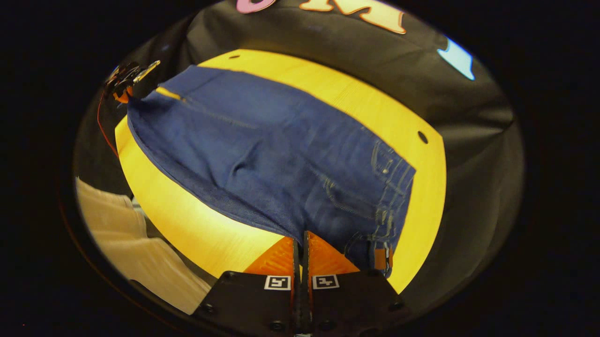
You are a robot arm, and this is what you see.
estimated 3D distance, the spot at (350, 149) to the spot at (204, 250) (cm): 30.0
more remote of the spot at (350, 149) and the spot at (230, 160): spot at (350, 149)
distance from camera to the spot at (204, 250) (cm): 14.9
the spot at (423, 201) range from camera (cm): 23.1
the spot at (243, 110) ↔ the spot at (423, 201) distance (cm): 42.6
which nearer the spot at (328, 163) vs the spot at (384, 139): spot at (328, 163)
